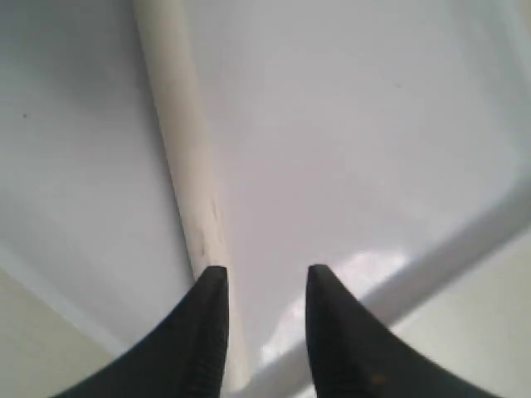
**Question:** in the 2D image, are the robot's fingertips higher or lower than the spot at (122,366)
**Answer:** higher

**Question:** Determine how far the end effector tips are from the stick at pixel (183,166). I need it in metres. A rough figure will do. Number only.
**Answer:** 0.06

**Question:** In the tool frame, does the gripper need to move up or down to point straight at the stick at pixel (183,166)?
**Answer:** up

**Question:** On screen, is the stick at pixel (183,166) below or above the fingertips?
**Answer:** above

